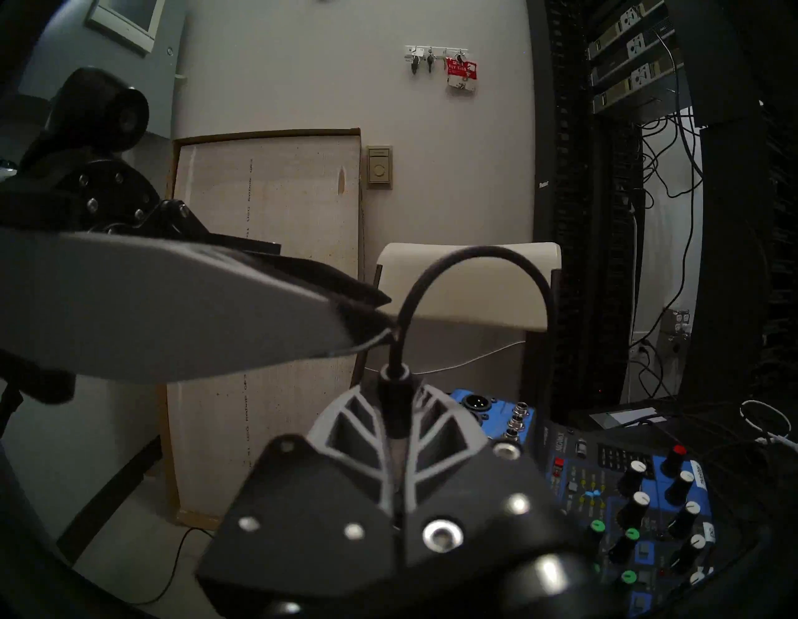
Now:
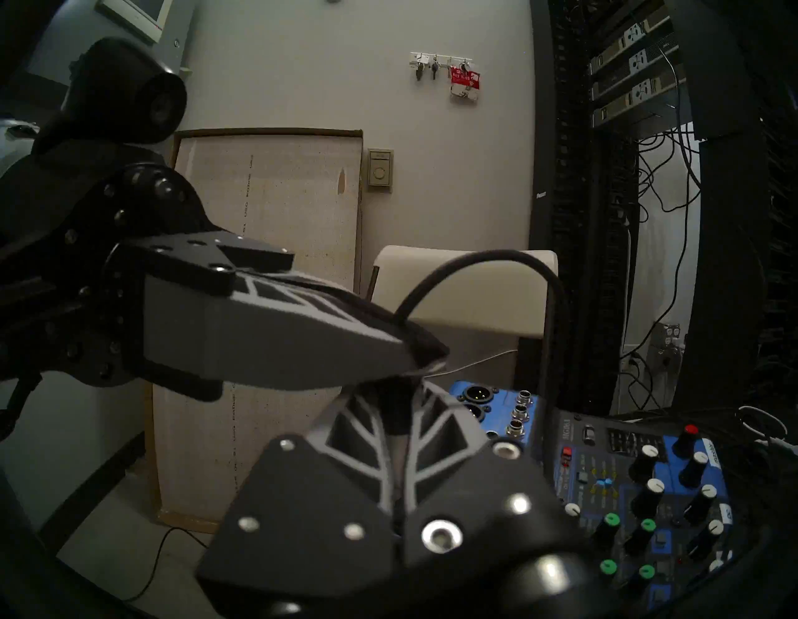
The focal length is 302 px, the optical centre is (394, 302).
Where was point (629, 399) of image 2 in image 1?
[640, 387]
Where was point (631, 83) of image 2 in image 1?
[630, 68]
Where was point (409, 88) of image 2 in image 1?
[405, 82]
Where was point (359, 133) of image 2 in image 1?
[357, 131]
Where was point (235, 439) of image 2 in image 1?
[248, 440]
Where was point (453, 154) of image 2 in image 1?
[453, 147]
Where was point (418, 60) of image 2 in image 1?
[413, 53]
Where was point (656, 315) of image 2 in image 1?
[665, 301]
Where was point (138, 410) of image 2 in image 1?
[153, 414]
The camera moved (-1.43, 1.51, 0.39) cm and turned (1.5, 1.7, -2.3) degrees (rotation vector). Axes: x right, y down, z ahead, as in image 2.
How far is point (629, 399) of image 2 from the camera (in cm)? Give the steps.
In image 1: (640, 387)
Lens distortion: too large to triangulate
Depth ≈ 114.6 cm
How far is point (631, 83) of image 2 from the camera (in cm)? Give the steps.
In image 1: (630, 68)
Lens distortion: too large to triangulate
Depth ≈ 64.2 cm
